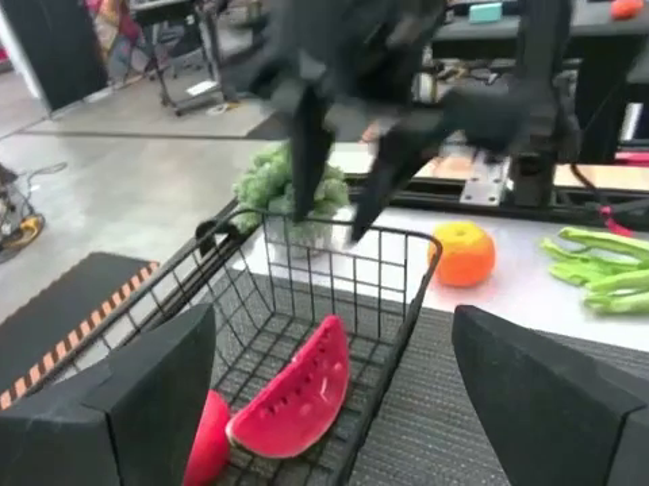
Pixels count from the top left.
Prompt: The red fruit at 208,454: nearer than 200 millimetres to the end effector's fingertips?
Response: no

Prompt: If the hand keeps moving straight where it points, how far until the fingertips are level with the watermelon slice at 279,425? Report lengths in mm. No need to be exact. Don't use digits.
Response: one hundred sixty-seven millimetres

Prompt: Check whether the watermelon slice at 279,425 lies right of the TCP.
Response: no

